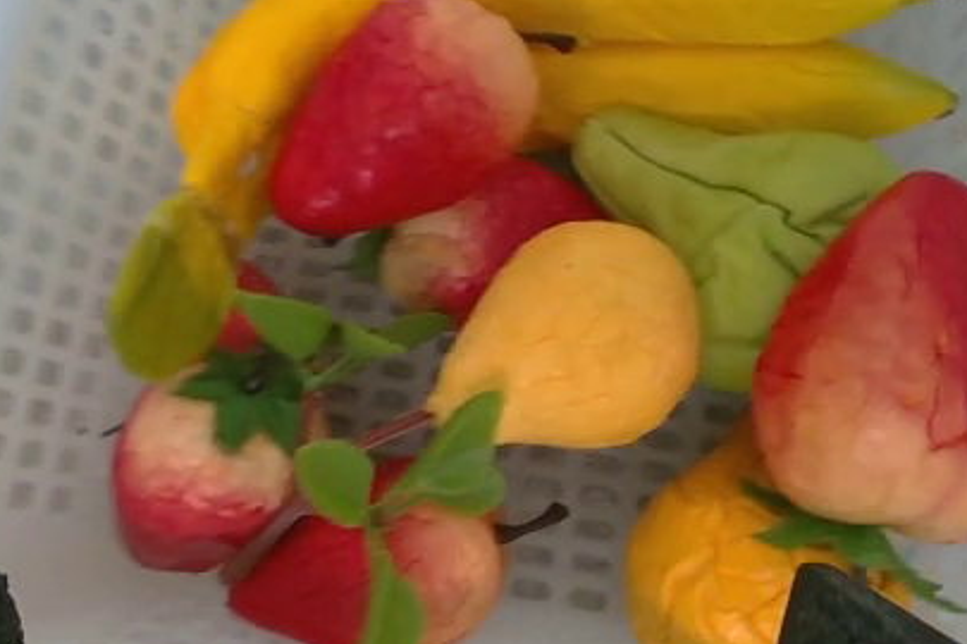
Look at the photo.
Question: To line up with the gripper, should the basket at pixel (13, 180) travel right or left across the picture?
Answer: right

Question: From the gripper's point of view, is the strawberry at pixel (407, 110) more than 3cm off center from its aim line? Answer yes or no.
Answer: no

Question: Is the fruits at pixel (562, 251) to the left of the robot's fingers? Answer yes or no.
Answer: no

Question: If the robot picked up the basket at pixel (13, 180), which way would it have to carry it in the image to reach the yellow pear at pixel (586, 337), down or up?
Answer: down

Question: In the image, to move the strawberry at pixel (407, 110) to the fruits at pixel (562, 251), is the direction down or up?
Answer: down

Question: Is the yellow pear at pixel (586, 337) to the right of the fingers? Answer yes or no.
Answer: yes

